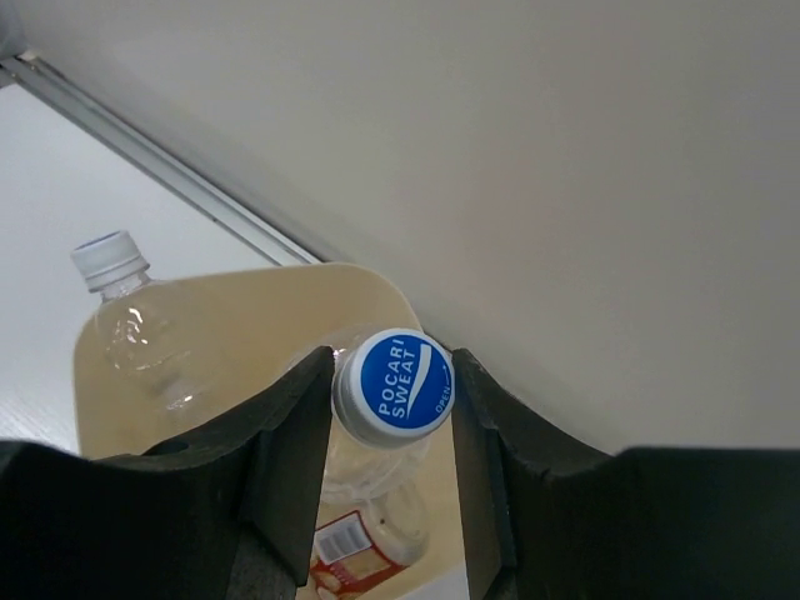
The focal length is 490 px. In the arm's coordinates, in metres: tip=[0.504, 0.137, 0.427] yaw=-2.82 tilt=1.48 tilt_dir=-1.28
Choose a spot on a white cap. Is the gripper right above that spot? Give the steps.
White cap: pixel (106, 259)
Spot straight below the gripper: (391, 359)
Gap right in the picture ≈ -0.132 m
Gap up in the picture ≈ 0.095 m
Picture right, in the arm's axes = (cos(yaw), sin(yaw)) = (cos(-2.82), sin(-2.82)) = (-0.949, -0.316)
Picture up, in the arm's axes = (-sin(yaw), cos(yaw)) = (0.316, -0.949)
Move = gap right × picture right + gap up × picture up = -0.132 × (-0.949, -0.316) + 0.095 × (0.316, -0.949) = (0.155, -0.048) m
Target = tip + move = (0.504, 0.137) + (0.155, -0.048) = (0.659, 0.089) m
Distance to move = √(0.155² + (-0.048)²) = 0.162 m
Lined up (within 0.02 m)? 0.162 ≥ 0.02, so no
